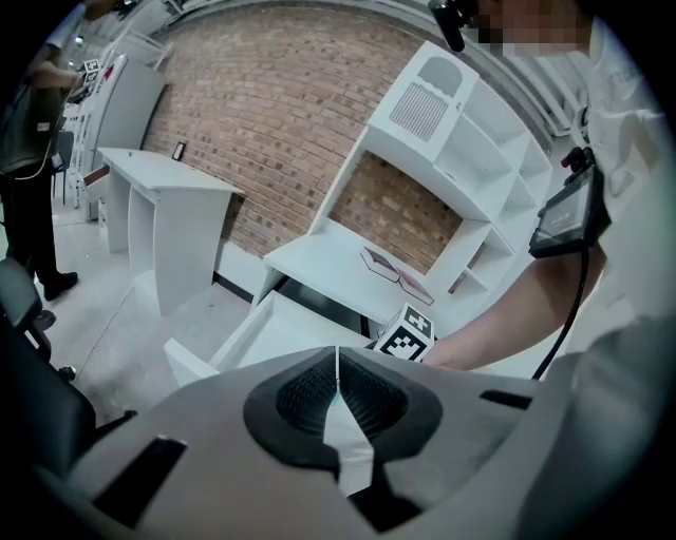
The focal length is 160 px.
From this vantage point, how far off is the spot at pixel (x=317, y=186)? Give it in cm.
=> About 86.0 centimeters.
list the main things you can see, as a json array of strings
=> ["brick wall", "white desk with shelves", "open drawer", "open book", "second white desk", "marker cube", "black chair", "two people", "gripper"]
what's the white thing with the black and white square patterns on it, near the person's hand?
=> it's a cube-shaped block with printed square markers on its faces.
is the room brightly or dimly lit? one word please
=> brightly
